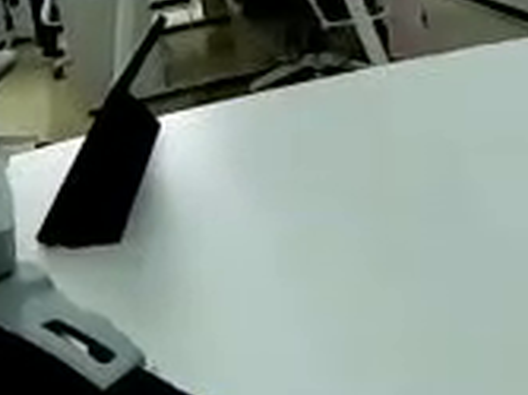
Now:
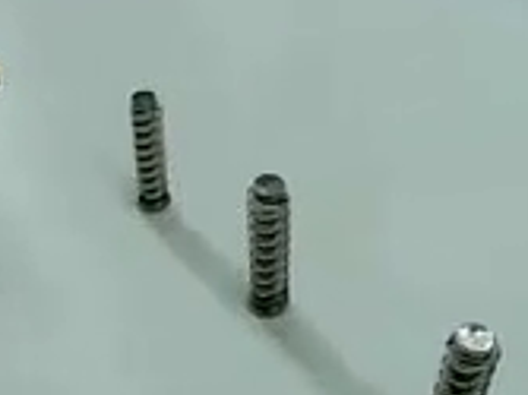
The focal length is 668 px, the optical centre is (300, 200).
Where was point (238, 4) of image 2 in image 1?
out of view
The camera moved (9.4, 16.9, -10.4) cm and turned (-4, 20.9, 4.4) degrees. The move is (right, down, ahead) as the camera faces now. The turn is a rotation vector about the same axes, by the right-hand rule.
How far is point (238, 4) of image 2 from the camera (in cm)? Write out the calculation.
In image 1: out of view, so can't triangulate
Estimated depth ~ 57.0 cm
